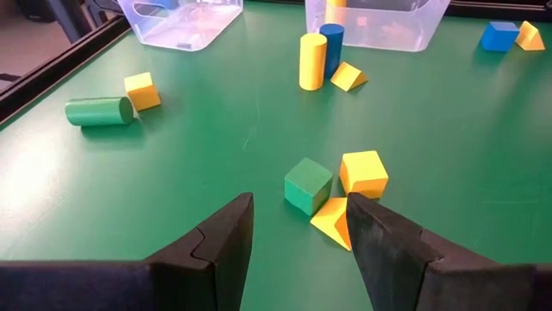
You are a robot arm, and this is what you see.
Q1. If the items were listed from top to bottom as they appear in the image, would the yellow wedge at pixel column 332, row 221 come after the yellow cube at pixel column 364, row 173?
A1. yes

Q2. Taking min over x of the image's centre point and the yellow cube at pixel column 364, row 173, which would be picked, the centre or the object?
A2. the centre

